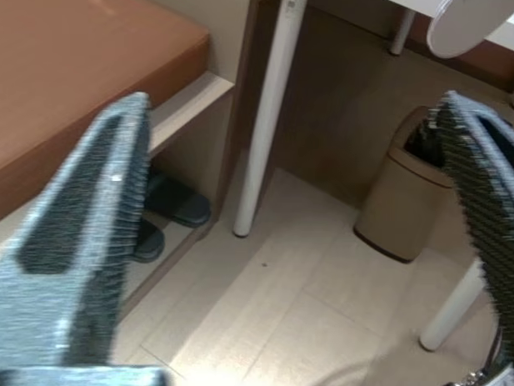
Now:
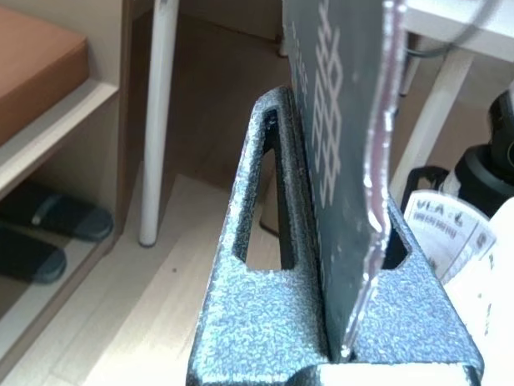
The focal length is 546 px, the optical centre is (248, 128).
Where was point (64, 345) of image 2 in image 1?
[155, 322]
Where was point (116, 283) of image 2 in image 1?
[207, 269]
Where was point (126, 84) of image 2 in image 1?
[241, 81]
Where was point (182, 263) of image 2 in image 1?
[272, 258]
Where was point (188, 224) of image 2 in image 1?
[281, 220]
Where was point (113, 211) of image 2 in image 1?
[213, 199]
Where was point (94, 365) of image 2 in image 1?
[181, 346]
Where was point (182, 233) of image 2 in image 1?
[275, 229]
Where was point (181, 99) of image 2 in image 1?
[286, 90]
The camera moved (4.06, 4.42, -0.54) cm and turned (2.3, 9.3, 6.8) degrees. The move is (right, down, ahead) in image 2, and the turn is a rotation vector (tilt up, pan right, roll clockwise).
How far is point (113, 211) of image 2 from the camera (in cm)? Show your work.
Same point in image 1: (213, 199)
Lens distortion: small
Without the rotation = (213, 199) rotated by (-2.3, -9.3, -6.8) degrees = (132, 232)
Parallax in y = 232 − 211 = 21 px
Pixels from centre = 232 − 128 = 104 px
Depth = (focal length × move down − pixels from centre × move ahead) / parallax = (546 × 4.42 − 104 × (-0.54)) / 21 = (2413.32 − (-56.16)) / 21 = 2469.48 / 21 = 117.6 cm
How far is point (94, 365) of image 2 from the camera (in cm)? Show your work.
Same point in image 1: (181, 346)
Lens distortion: small
Without the rotation = (181, 346) rotated by (-2.3, -9.3, -6.8) degrees = (116, 391)
Parallax in y = 391 − 365 = 26 px
Pixels from centre = 391 − 128 = 263 px
Depth = (focal length × move down − pixels from centre × move ahead) / parallax = (546 × 4.42 − 263 × (-0.54)) / 26 = (2413.32 − (-142.02)) / 26 = 2555.34 / 26 = 98.3 cm
